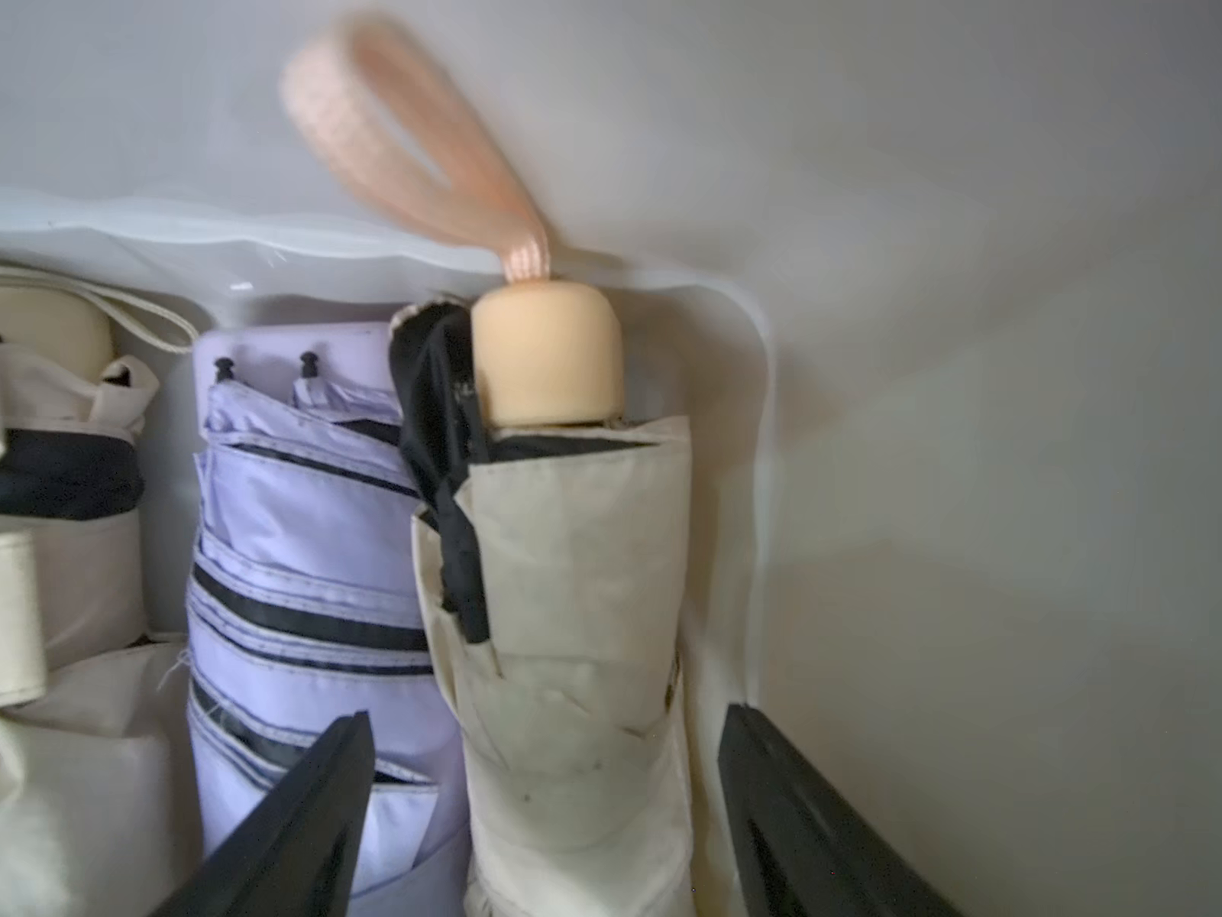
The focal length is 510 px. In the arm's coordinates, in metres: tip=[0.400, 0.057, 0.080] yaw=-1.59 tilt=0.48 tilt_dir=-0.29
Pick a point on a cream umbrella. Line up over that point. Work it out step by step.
Cream umbrella: at (577, 594)
Going straight down, the gripper lands at: (545, 741)
Gap right in the image ≈ 0.005 m
Gap up in the image ≈ 0.026 m
Image right, in the arm's axes = (cos(yaw), sin(yaw)) = (cos(-1.59), sin(-1.59)) = (-0.019, -1.000)
Image up, in the arm's axes = (-sin(yaw), cos(yaw)) = (1.000, -0.019)
Move = gap right · image right + gap up · image up = 0.005 · (-0.019, -1.000) + 0.026 · (1.000, -0.019) = (0.026, -0.005) m
New position = tip + move = (0.400, 0.057) + (0.026, -0.005) = (0.426, 0.052) m
Length of the move = √(0.026² + (-0.005)²) = 0.026 m
Lined up to begin with (within 0.02 m)? 0.026 ≥ 0.02, so no
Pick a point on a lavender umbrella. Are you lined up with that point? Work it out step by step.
Lavender umbrella: at (306, 555)
Going straight down, the gripper lands at: (545, 741)
Gap right in the image ≈ -0.049 m
Gap up in the image ≈ 0.029 m
Image right, in the arm's axes = (cos(yaw), sin(yaw)) = (cos(-1.59), sin(-1.59)) = (-0.019, -1.000)
Image up, in the arm's axes = (-sin(yaw), cos(yaw)) = (1.000, -0.019)
Move = gap right · image right + gap up · image up = -0.049 · (-0.019, -1.000) + 0.029 · (1.000, -0.019) = (0.030, 0.048) m
New position = tip + move = (0.400, 0.057) + (0.030, 0.048) = (0.430, 0.105) m
Length of the move = √(0.030² + 0.048²) = 0.057 m
Lined up (within 0.02 m)? 0.057 ≥ 0.02, so no
